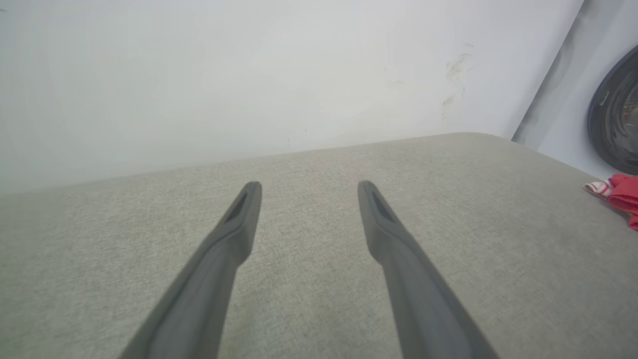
Query: Which is the far one, point <376, 106> or point <381, 246>?
Result: Point <376, 106>.
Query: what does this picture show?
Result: a gripper's two grey fingers reach out over a mostly bare, greyish textured surface with a pale wall behind it.
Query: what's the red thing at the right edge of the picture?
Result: a piece of red and white fabric
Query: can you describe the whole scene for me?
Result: two grey gripper fingers point forward over a wide, speckled grey-beige surface that is mostly empty. a pale wall with a few scuff marks runs along the back. over on the right there's some red and white cloth and part of a dark round object against a white surface.
Query: What's the z-distance of the point at <248, 75> from the camera?
Result: 428 millimetres.
